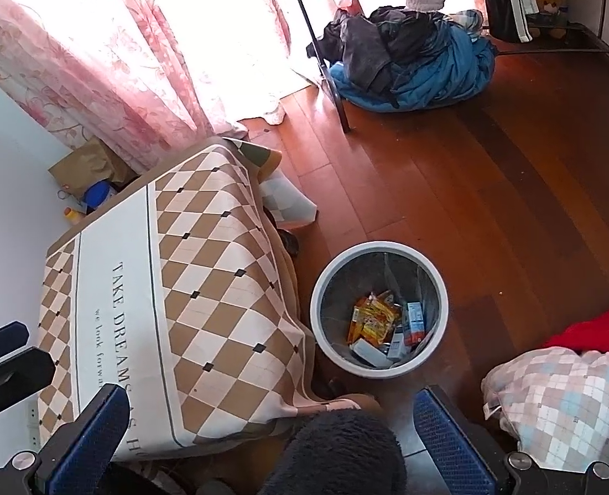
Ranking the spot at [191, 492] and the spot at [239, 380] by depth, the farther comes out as the spot at [191, 492].
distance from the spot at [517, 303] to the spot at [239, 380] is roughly 0.712 m
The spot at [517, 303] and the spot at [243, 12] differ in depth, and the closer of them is the spot at [517, 303].
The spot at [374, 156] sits 1.087 m from the camera.
